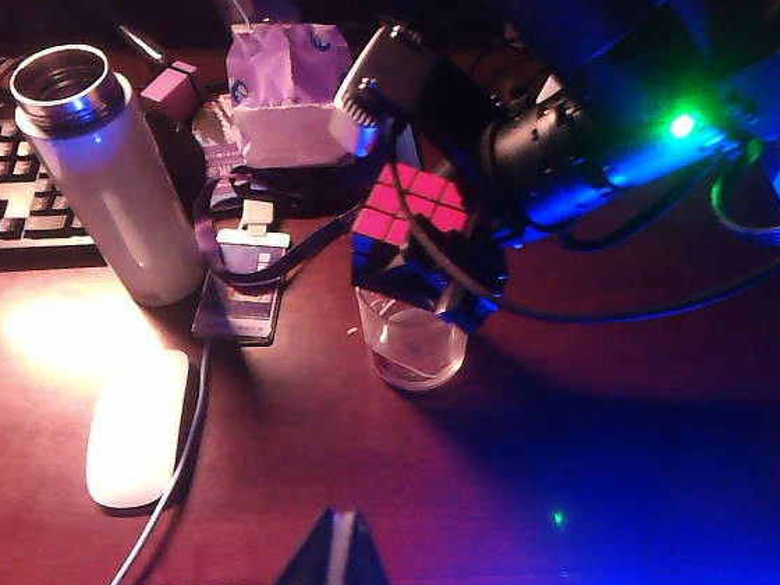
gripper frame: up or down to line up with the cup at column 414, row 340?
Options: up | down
down

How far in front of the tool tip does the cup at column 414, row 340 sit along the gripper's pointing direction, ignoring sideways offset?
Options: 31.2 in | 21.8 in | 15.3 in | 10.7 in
10.7 in

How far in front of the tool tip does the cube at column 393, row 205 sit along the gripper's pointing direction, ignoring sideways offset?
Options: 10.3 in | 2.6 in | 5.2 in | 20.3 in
10.3 in

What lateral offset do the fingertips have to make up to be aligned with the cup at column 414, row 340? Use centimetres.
Right: 1.4 cm.

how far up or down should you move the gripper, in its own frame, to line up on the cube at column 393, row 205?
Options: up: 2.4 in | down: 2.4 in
down: 2.4 in

